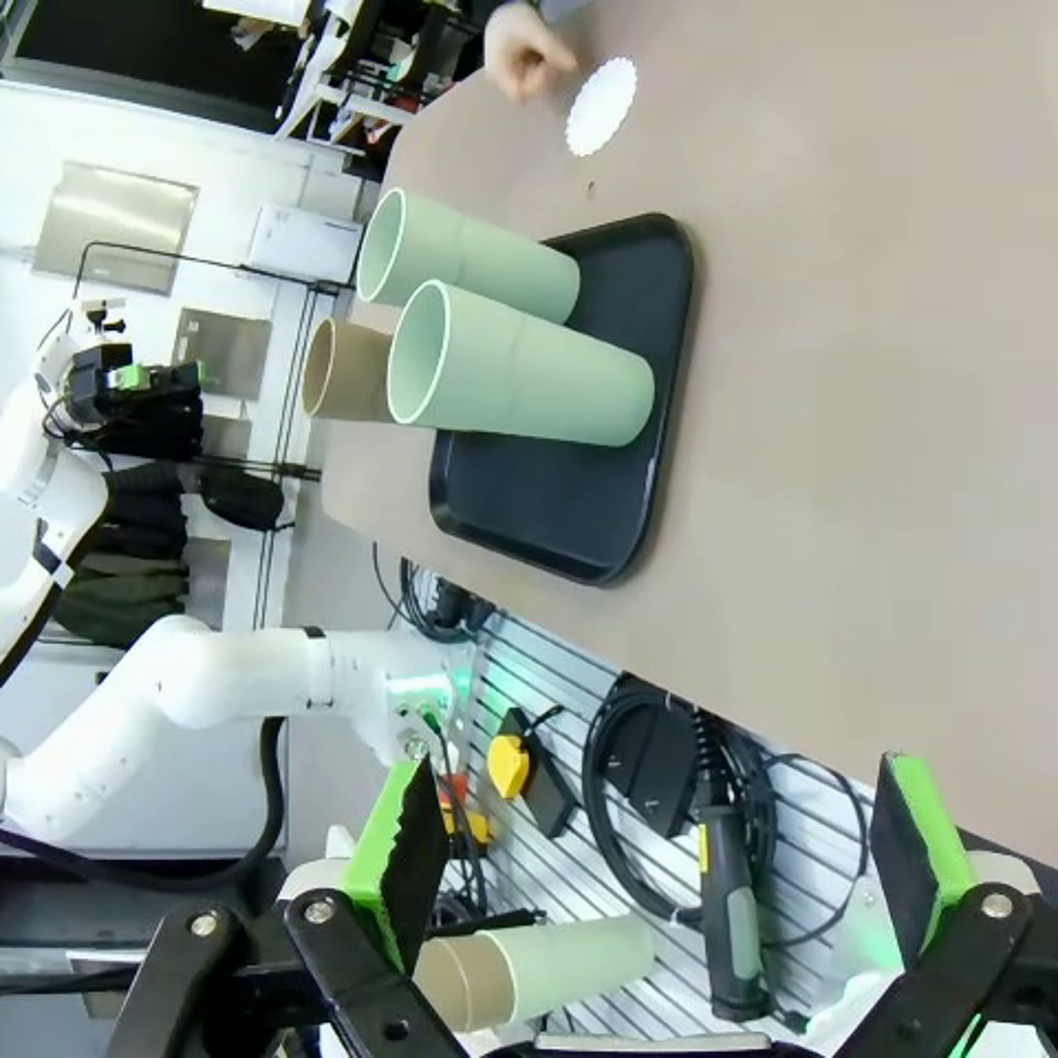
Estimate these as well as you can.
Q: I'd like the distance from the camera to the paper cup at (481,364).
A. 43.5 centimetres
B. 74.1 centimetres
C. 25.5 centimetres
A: A
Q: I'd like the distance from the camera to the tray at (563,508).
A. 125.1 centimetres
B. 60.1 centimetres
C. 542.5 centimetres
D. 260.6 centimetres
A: B
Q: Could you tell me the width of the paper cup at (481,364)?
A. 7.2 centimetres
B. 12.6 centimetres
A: A
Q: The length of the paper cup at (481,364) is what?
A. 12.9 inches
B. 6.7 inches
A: B
